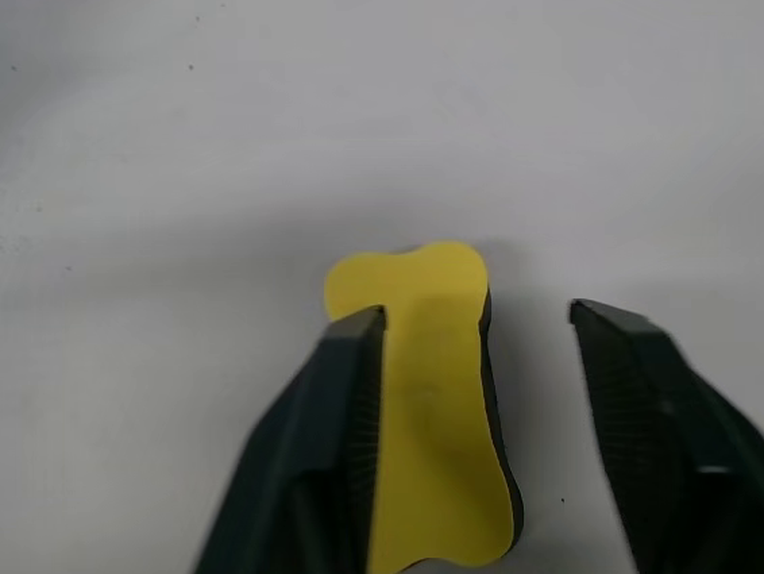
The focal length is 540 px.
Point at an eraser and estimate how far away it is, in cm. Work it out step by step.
Position in the image: (425, 412)
Edge pixels: (402, 252), (443, 559)
Size in pixels = √((443 - 402)² + (559 - 252)²) = 310 px
Physical size ≈ 6.3 cm
Depth = focal length × physical size / size in pixels = 540 × 6.3 / 310 = 11.0 cm
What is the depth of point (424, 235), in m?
0.14
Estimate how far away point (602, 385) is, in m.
0.09
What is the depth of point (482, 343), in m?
0.12
